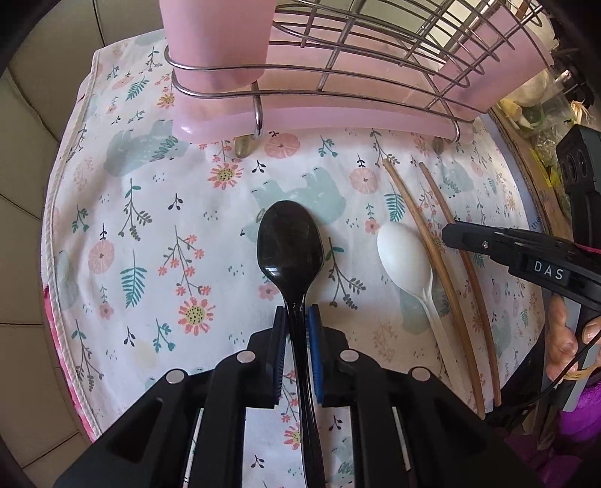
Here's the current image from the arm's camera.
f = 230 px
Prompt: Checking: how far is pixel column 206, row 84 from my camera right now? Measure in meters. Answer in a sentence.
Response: I'd say 0.092 m.

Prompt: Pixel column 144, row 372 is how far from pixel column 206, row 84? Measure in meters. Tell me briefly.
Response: Close to 0.164 m.

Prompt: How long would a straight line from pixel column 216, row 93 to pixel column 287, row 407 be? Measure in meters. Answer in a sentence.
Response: I get 0.180 m.

